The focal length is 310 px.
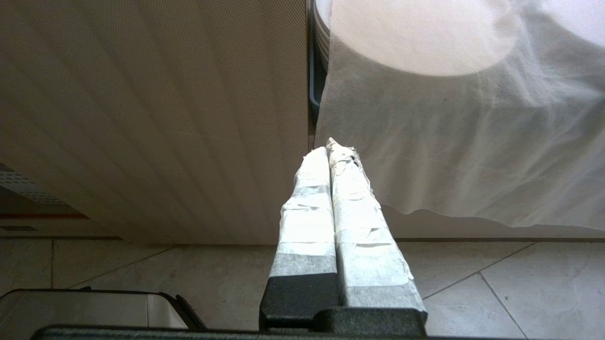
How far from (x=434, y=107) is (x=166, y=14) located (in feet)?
0.903

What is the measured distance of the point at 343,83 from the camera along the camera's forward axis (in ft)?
1.041

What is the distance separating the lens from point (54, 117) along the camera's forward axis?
1.093 feet

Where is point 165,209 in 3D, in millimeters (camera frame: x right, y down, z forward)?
(-247, 68, 538)

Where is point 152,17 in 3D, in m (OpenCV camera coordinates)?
(-0.120, -0.121, 0.238)

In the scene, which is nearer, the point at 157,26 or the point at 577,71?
the point at 157,26

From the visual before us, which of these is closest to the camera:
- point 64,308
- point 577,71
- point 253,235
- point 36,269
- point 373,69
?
point 373,69

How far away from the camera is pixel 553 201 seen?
1.639 feet

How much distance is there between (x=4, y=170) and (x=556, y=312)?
45.38 inches

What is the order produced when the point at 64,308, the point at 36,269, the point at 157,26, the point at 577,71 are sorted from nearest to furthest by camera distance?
the point at 157,26 < the point at 577,71 < the point at 64,308 < the point at 36,269

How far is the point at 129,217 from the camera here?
574mm

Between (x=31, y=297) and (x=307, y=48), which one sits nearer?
(x=307, y=48)

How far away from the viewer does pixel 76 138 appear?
14.22 inches

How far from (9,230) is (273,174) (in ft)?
2.272

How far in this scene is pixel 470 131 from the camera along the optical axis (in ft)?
1.200

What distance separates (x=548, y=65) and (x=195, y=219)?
1.883ft

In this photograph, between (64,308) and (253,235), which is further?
(253,235)

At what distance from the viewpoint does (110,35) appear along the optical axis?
0.251 meters

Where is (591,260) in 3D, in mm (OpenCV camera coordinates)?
(667, 210, 707)

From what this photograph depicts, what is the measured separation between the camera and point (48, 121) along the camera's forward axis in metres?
0.337

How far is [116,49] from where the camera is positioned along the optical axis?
263 millimetres

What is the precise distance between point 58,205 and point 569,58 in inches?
37.54

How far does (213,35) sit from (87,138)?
23.0 cm
